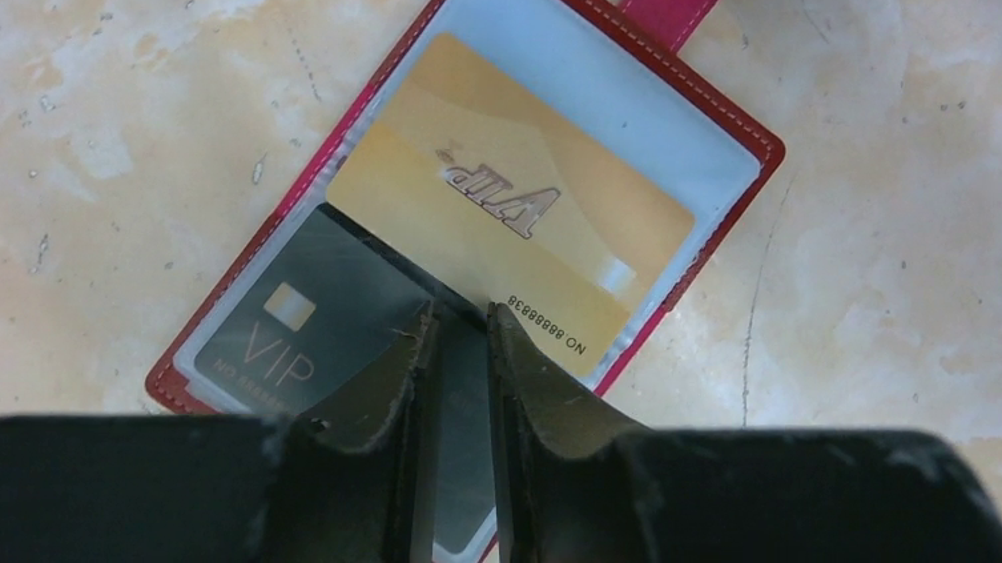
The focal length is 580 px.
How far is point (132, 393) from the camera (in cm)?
15.7
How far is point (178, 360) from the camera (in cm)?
14.6
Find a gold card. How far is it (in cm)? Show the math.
Pixel: (495, 196)
Endpoints: (382, 113), (642, 299)
Span in pixels = √((642 - 382)² + (299 - 113)²) = 320 px
True span ≈ 8.4 cm
Depth = focal length · true span / span in pixels = 580 · 8.4 / 320 = 15.2 cm
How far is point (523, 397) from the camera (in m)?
0.09
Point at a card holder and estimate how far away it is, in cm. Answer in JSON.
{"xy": [511, 7], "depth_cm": 15.1}
